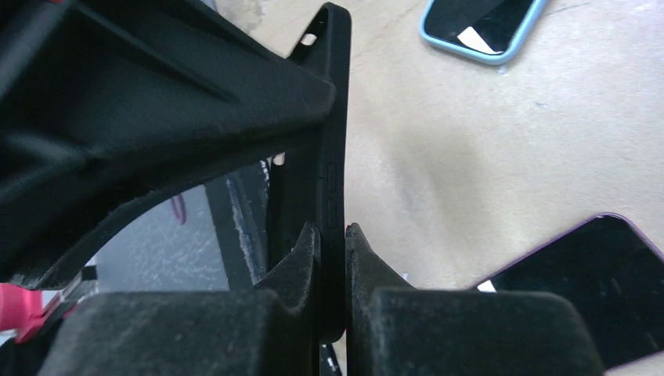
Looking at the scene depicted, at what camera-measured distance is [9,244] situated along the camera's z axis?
0.282 feet

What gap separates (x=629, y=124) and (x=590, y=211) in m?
0.052

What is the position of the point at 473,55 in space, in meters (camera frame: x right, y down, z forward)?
(0.093, -0.095, 0.232)

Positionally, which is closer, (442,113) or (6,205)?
(6,205)

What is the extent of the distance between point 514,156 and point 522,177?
1.5cm

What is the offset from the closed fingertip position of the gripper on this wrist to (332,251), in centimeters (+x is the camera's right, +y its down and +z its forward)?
(0.0, 0.3, -4.4)

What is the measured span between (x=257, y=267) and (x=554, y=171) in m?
0.285

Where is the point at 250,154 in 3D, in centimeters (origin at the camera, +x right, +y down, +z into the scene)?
(-3.4, -1.5, 13.0)

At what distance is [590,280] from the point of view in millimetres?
188

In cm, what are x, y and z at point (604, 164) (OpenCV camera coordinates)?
(15.3, -1.7, 19.4)

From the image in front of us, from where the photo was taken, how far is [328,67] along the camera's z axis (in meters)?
0.141

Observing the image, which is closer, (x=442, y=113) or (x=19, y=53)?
(x=19, y=53)

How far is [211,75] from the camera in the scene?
0.112 m

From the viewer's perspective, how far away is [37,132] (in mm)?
87

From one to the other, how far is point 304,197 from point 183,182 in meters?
0.052

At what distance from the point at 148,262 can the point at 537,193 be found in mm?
531

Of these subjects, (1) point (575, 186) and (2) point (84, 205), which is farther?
(1) point (575, 186)

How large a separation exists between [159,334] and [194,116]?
9.0 centimetres

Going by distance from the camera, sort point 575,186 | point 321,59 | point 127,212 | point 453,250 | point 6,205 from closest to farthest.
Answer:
point 6,205, point 127,212, point 321,59, point 575,186, point 453,250

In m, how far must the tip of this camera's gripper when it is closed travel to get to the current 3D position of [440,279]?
0.135

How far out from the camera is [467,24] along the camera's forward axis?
235 mm

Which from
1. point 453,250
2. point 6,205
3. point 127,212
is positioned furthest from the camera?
point 453,250

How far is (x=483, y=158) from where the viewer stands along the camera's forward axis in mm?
235

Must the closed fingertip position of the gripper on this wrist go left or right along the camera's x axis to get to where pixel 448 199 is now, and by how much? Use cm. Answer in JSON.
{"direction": "right", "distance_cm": 8.2}

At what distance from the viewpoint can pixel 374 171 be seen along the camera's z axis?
289 millimetres

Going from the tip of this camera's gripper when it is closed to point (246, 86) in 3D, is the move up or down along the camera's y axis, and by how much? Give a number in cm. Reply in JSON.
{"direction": "up", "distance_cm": 5.2}

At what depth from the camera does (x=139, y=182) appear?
0.363ft
